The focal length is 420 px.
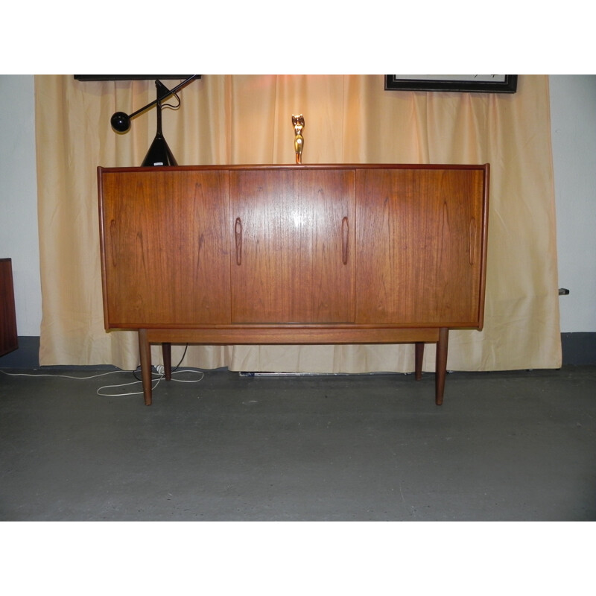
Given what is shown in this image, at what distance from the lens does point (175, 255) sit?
1676 millimetres

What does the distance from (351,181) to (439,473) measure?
107 centimetres

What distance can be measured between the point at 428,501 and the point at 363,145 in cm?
164

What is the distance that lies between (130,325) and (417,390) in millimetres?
1347

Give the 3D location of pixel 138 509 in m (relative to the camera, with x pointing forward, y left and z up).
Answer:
(1.13, 0.43, -0.56)

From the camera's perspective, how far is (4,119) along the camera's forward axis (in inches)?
89.9

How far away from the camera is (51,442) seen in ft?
4.99

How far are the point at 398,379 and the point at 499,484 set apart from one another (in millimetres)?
989

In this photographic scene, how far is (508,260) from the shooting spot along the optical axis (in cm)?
222

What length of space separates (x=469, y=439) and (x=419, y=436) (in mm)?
175

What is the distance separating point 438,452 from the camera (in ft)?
4.71

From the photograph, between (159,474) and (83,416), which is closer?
(159,474)

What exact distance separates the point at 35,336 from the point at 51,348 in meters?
0.19

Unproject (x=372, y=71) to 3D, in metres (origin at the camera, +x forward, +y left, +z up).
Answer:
(0.71, -0.13, 0.38)

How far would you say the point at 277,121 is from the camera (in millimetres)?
2145

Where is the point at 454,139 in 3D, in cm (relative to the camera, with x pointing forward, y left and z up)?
(217, -80, 82)

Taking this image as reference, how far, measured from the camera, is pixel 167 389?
6.84 ft

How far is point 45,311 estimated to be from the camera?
2.25m

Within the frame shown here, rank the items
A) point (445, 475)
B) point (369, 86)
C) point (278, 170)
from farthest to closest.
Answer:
point (369, 86)
point (278, 170)
point (445, 475)

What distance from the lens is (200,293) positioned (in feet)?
5.55

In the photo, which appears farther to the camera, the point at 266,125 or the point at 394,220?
the point at 266,125

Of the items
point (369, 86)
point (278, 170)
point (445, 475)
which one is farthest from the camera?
point (369, 86)

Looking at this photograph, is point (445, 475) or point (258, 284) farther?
point (258, 284)
